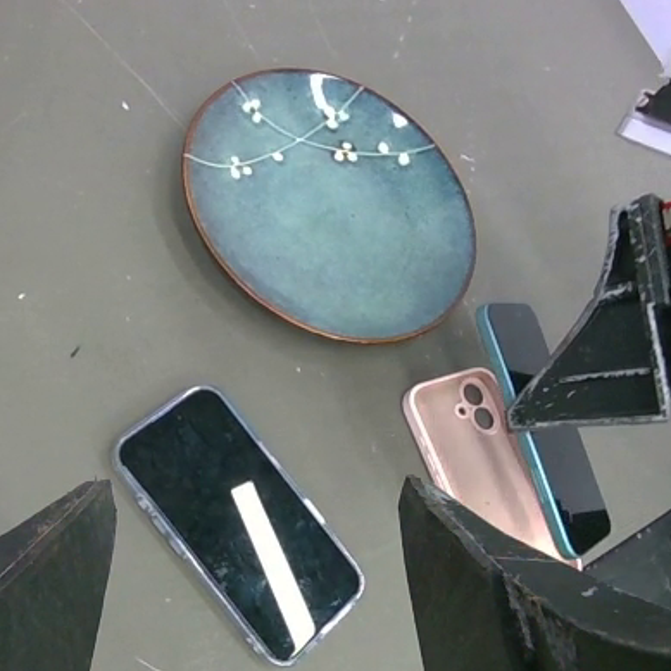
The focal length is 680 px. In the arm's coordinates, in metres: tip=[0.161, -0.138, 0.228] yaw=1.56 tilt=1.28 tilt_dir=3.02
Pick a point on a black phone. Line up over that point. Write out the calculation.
Black phone: pixel (209, 485)
Where the gripper would land: (116, 602)
Gap right in the picture ≈ 0.044 m
Gap up in the picture ≈ 0.061 m
Picture right, in the arm's axes = (cos(yaw), sin(yaw)) = (cos(1.56), sin(1.56)) = (0.011, 1.000)
Picture up, in the arm's axes = (-sin(yaw), cos(yaw)) = (-1.000, 0.011)
Move = gap right × picture right + gap up × picture up = 0.044 × (0.011, 1.000) + 0.061 × (-1.000, 0.011) = (-0.061, 0.045) m
Target = tip + move = (0.161, -0.138) + (-0.061, 0.045) = (0.100, -0.093) m
Distance to move = √((-0.061)² + 0.045²) = 0.076 m
Already lined up (within 0.02 m)? 0.076 ≥ 0.02, so no
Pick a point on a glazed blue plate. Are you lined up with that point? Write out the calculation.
Glazed blue plate: pixel (328, 202)
Where the gripper would land: (116, 602)
Gap right in the picture ≈ 0.122 m
Gap up in the picture ≈ 0.267 m
Picture right, in the arm's axes = (cos(yaw), sin(yaw)) = (cos(1.56), sin(1.56)) = (0.011, 1.000)
Picture up, in the arm's axes = (-sin(yaw), cos(yaw)) = (-1.000, 0.011)
Move = gap right × picture right + gap up × picture up = 0.122 × (0.011, 1.000) + 0.267 × (-1.000, 0.011) = (-0.266, 0.125) m
Target = tip + move = (0.161, -0.138) + (-0.266, 0.125) = (-0.105, -0.013) m
Distance to move = √((-0.266)² + 0.125²) = 0.294 m
Lined up (within 0.02 m)? 0.294 ≥ 0.02, so no
